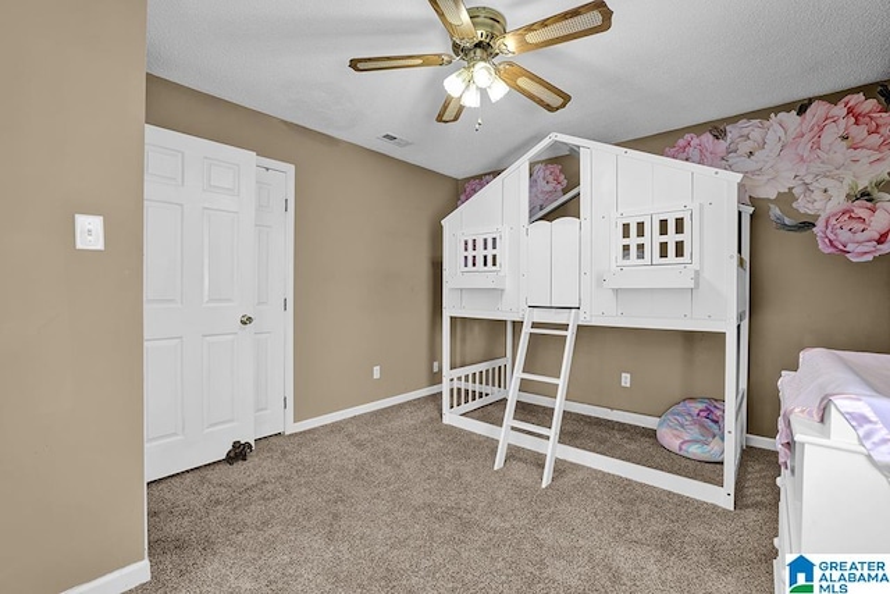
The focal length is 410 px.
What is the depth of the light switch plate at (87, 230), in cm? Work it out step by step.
Edge pixels: (89, 214), (89, 250)
True size ≈ 12.6 cm
Size in pixels = 250 - 214 = 36 px
Depth = focal length × true size / size in pixels = 410 × 12.6 / 36 = 143.5 cm
